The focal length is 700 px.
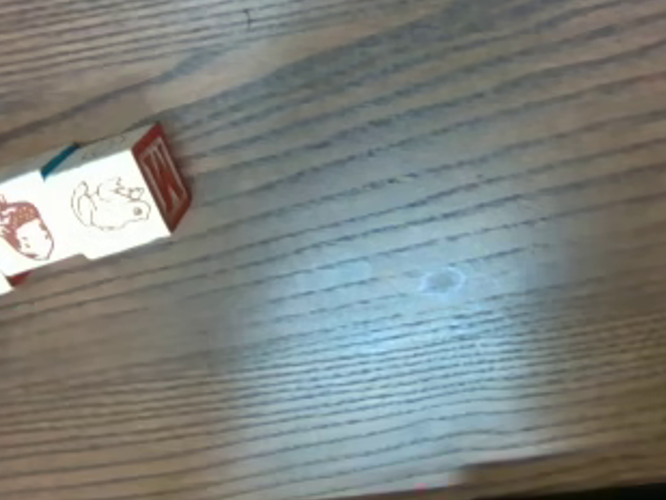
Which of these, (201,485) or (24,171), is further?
(201,485)

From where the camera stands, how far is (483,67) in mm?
220

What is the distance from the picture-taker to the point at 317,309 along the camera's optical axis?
10.33 inches

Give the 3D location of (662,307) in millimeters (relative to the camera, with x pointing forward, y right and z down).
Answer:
(252, 120, 21)

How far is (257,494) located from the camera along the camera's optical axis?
1.003 ft

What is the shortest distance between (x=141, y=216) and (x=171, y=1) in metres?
0.067

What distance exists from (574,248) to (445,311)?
0.167 ft

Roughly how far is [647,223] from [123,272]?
0.616 ft

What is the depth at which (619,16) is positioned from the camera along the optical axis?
0.692 feet

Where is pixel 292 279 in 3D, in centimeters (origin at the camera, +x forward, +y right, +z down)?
(25.8, -1.5, 1.1)

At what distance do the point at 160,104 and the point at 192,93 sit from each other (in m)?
0.012

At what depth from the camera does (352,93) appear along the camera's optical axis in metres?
0.227

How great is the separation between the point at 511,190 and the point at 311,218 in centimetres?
6.9

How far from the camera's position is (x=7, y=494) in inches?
12.45

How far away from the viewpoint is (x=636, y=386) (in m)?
0.268

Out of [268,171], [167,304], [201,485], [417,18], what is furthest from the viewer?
[201,485]

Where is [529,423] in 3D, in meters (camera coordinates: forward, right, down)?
(0.278, 0.079, 0.070)

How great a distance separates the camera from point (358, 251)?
0.821 feet

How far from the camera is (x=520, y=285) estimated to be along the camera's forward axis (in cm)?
25.2

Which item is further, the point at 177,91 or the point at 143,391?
the point at 143,391

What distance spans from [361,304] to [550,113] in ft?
0.309

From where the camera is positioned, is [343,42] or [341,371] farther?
[341,371]

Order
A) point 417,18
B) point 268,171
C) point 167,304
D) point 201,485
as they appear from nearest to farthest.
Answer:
point 417,18 → point 268,171 → point 167,304 → point 201,485
